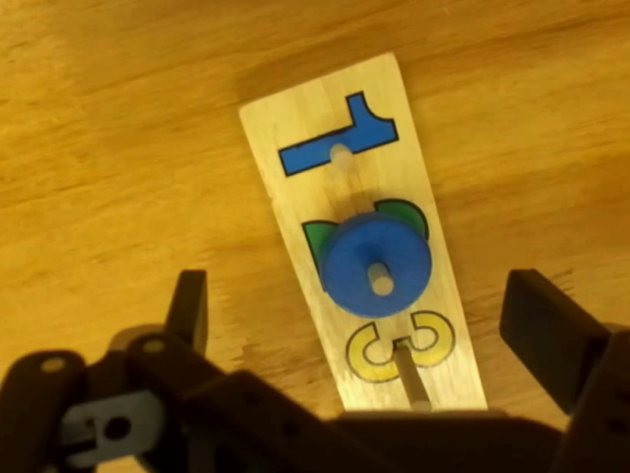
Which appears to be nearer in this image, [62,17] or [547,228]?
[62,17]

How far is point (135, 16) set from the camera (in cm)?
17.5

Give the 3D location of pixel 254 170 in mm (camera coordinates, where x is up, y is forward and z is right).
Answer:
(23, 196, -22)

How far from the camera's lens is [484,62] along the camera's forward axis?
0.620 feet

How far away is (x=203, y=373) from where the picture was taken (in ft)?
0.333

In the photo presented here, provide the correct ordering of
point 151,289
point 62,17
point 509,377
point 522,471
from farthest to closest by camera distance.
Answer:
point 509,377 → point 151,289 → point 62,17 → point 522,471

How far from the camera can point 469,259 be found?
0.214m

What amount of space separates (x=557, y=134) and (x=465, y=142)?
3.1cm

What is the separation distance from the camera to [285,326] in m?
0.218

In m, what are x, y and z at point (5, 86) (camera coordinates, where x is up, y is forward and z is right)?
(0.051, 0.179, -0.105)

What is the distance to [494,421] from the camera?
99mm

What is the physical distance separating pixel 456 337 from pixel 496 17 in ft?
0.375

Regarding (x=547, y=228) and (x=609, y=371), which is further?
(x=547, y=228)

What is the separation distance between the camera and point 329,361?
0.219 meters

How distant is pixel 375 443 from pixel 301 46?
13.5 cm

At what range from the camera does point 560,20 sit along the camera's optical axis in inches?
7.33

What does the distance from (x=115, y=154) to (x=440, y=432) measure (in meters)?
0.145
